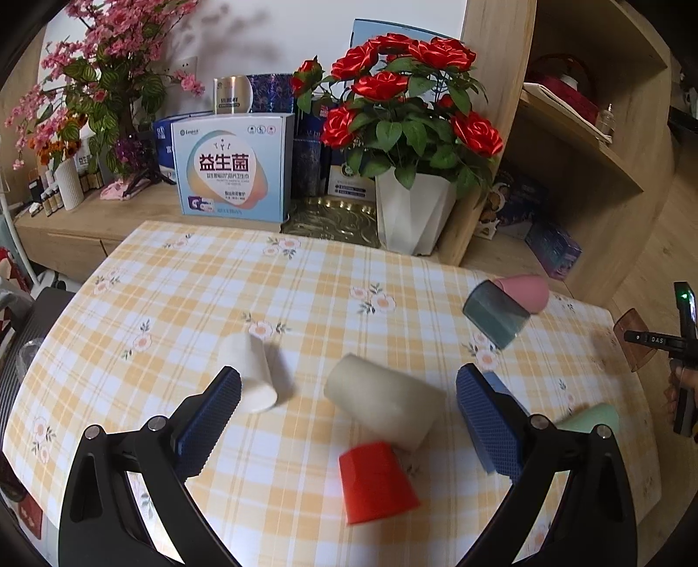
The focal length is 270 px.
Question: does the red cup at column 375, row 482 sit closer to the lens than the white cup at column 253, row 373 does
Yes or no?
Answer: Yes

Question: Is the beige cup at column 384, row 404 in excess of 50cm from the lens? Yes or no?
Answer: No

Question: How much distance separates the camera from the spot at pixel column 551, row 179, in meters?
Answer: Approximately 0.627m.

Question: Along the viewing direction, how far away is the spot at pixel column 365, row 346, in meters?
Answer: Close to 0.333m.

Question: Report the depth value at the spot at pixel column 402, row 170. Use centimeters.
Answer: It's about 35.9cm away.

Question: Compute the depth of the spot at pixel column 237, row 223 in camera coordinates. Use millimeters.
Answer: 552mm from the camera.

